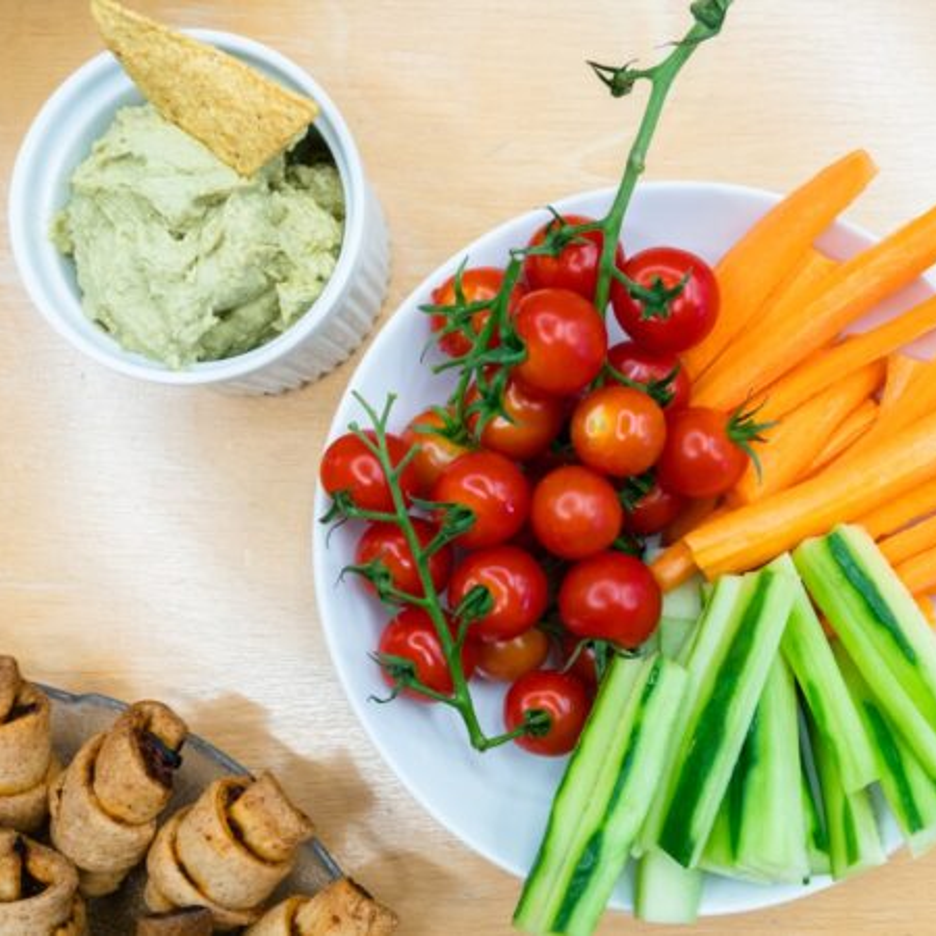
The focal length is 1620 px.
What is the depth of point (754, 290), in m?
0.45
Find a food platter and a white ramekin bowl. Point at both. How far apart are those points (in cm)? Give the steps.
Food platter: at (508, 770), depth: about 45.3 cm
White ramekin bowl: at (59, 271), depth: about 43.4 cm
Gap across the image: about 18.1 cm
Depth gap = 45.3 - 43.4 = 1.9 cm
Straight-line distance = sqrt(gap across the image^2 + depth gap^2) = sqrt(18.1^2 + 1.9^2) = 18.2 cm
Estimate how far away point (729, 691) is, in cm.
42.3
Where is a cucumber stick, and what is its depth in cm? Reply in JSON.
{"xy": [722, 710], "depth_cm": 42.3}
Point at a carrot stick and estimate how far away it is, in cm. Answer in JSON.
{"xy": [880, 471], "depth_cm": 43.7}
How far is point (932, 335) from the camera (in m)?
0.46
